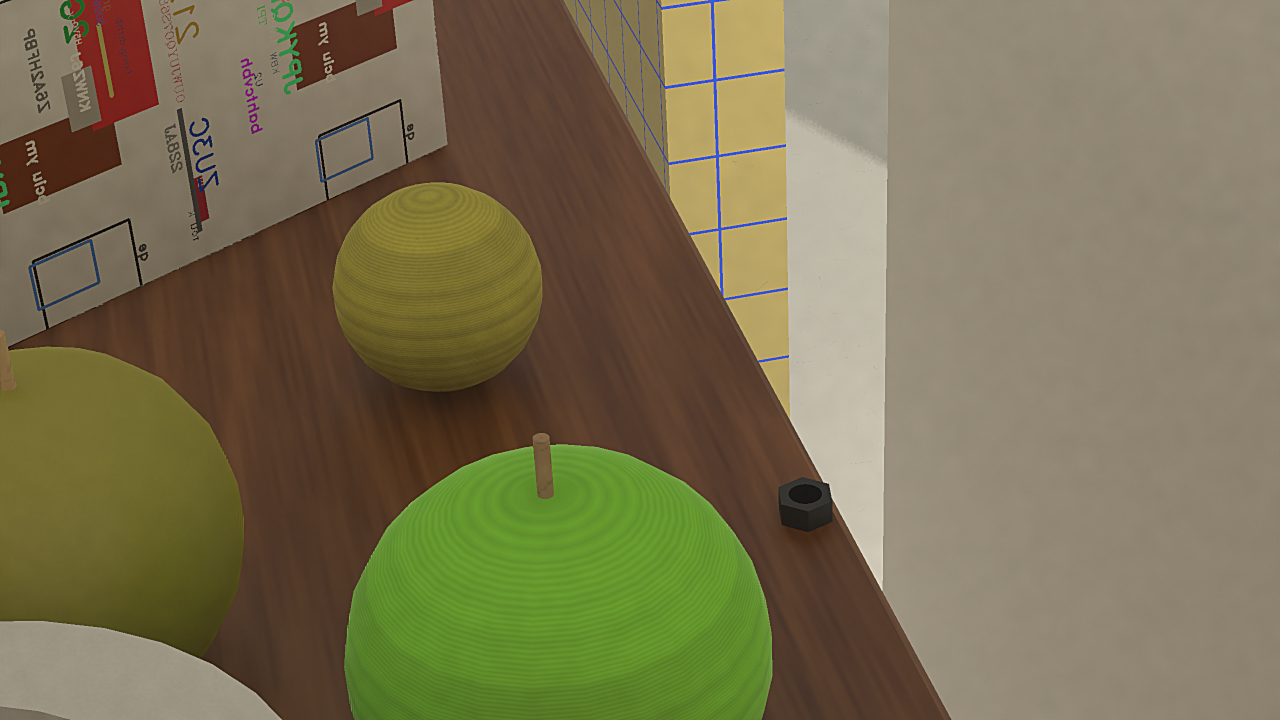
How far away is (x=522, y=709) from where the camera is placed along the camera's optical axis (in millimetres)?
329

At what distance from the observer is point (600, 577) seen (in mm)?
333

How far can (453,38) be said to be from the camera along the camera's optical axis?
0.629 meters

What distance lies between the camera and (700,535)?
0.346 metres

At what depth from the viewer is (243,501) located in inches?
17.79

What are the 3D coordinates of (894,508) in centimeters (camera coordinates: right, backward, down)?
(14.9, -136.1, 8.7)

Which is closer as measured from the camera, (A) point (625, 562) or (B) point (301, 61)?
(A) point (625, 562)

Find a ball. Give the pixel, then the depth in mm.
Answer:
(437, 287), 454 mm

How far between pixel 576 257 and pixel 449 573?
19.7cm

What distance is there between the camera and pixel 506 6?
0.646m

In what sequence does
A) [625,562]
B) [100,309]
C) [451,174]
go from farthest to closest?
[451,174] → [100,309] → [625,562]

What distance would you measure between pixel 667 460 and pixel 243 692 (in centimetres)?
14.4

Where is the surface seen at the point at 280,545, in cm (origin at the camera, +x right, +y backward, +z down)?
(-6.8, -43.9, 3.5)

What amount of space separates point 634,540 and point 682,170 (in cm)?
128.8

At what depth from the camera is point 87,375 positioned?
38.1 cm

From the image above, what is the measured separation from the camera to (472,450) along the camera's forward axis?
0.463 meters

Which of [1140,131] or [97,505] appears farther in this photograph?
[1140,131]

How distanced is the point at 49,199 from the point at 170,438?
0.450 ft
